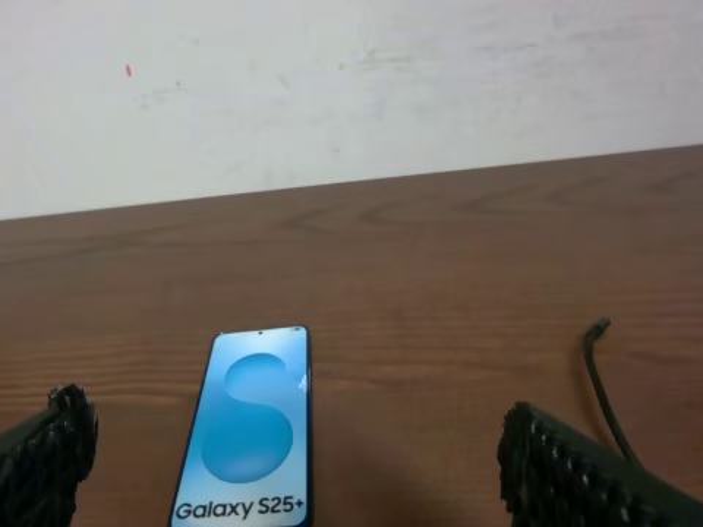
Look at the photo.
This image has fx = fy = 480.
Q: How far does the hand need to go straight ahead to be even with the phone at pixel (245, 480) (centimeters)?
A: Around 10.9 centimeters
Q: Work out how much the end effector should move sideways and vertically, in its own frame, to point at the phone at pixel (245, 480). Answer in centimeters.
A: Left: 2.7 centimeters / down: 14.8 centimeters
